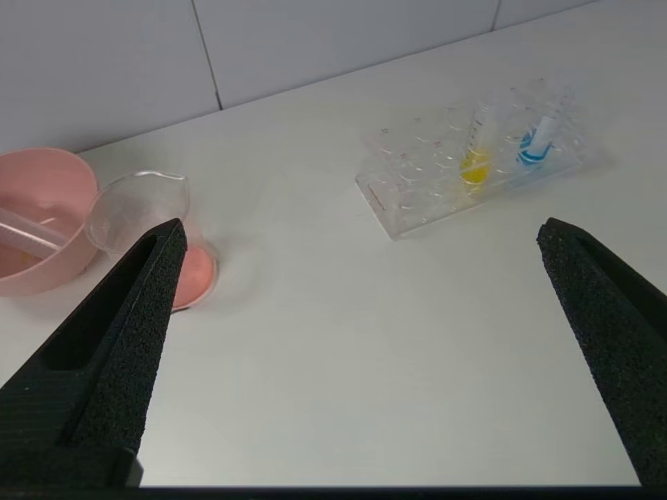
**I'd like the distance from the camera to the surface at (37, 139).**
Depth: 48.4 cm.

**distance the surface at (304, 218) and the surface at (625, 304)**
It's about 39.3 cm.

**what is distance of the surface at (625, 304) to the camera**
It's 8.6 cm away.

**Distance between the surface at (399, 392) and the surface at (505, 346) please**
Somewhere around 10.4 cm.

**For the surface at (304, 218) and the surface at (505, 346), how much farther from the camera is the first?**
My estimate is 7.5 cm.

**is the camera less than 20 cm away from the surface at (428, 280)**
No

